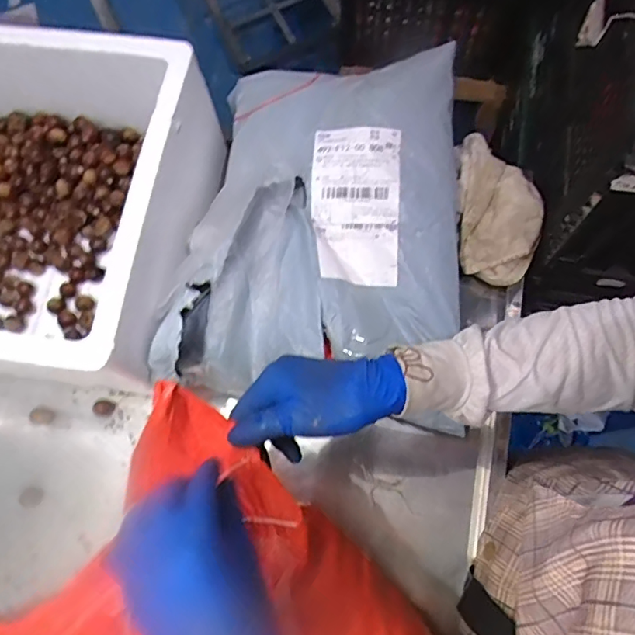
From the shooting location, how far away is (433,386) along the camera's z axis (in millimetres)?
382

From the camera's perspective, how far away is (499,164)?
0.630 meters

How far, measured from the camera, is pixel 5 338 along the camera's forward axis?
46.9cm

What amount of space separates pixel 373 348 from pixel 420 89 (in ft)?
0.944

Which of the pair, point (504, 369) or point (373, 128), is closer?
point (504, 369)

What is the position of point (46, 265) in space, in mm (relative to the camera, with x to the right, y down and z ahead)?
(-336, -65, 644)

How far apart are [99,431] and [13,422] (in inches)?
4.06

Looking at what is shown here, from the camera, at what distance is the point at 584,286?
0.628 meters

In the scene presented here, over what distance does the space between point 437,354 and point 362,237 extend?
21.7 centimetres

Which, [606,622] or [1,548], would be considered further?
[1,548]

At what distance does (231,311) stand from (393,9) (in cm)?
100.4

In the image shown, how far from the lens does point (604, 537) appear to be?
272 mm

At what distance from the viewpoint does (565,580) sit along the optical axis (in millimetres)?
297

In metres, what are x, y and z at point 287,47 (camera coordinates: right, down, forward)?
(-0.087, -0.789, 1.521)

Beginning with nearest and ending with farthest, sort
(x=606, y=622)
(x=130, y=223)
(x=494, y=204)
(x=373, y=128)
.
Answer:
(x=606, y=622)
(x=130, y=223)
(x=373, y=128)
(x=494, y=204)

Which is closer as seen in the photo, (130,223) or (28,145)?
(130,223)

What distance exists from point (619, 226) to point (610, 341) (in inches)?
7.31

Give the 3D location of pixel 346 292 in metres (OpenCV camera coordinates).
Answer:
(0.031, -0.027, 0.556)

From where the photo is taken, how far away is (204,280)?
53.7 cm

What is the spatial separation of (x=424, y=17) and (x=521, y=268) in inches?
34.60

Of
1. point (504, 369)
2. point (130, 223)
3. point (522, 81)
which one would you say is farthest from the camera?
point (522, 81)

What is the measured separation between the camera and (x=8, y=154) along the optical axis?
2.142 feet

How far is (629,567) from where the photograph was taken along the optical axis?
0.254 metres
